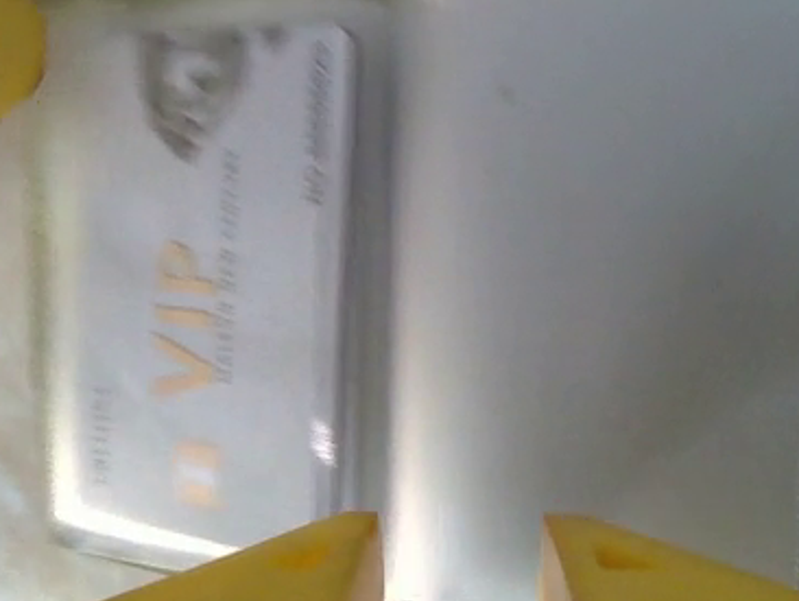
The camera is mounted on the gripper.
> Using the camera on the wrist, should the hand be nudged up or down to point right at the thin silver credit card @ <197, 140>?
up
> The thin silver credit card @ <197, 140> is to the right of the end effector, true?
no
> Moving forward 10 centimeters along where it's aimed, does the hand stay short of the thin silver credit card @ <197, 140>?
no
